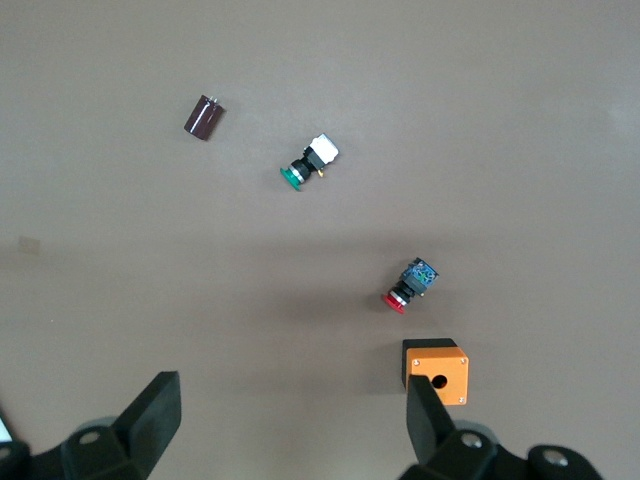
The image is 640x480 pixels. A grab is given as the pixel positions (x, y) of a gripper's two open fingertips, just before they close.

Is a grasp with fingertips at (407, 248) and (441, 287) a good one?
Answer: Yes

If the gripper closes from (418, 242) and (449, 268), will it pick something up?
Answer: No

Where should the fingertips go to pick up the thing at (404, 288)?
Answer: [[386, 270], [431, 298]]

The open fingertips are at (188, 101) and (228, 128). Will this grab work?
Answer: Yes

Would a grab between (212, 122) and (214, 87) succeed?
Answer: No

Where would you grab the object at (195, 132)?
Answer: [[189, 108], [221, 129]]

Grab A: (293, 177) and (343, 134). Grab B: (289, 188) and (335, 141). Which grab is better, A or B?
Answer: B

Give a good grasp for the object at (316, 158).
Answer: [[296, 146], [326, 181]]

